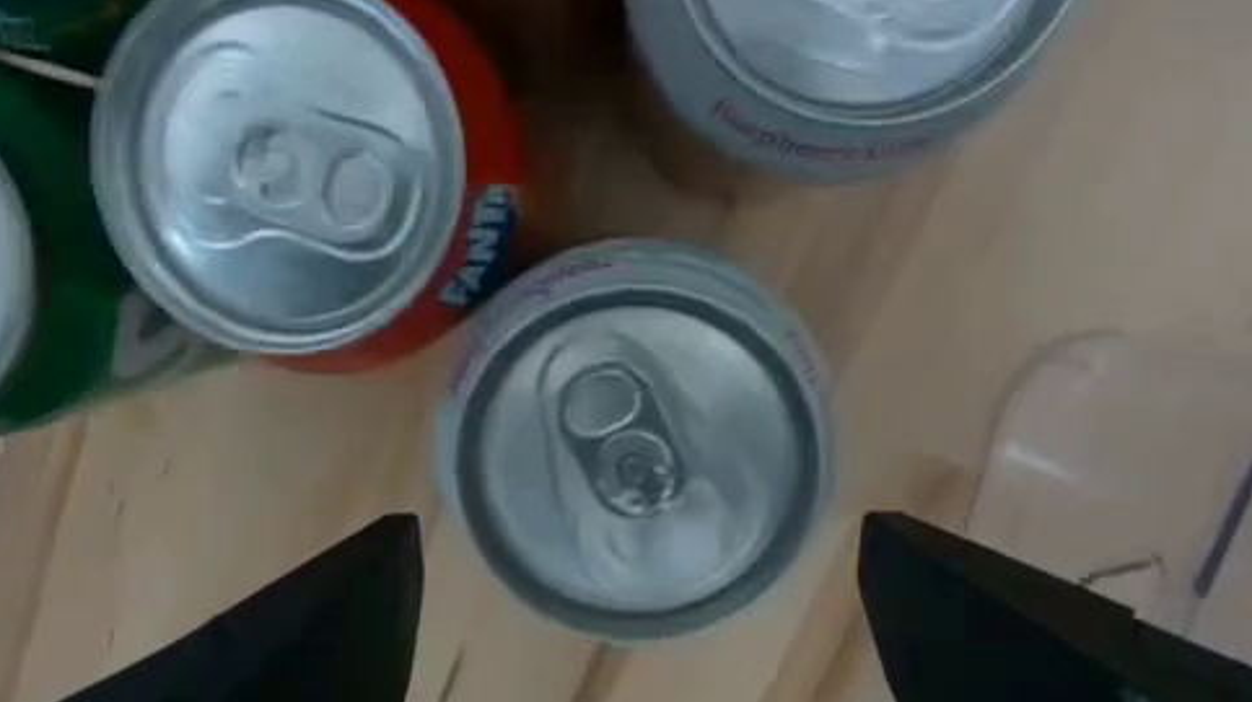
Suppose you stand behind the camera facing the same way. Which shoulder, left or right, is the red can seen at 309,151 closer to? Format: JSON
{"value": "left"}
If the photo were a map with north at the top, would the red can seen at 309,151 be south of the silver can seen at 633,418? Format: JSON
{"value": "no"}
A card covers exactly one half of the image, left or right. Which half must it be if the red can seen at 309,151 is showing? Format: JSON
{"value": "right"}
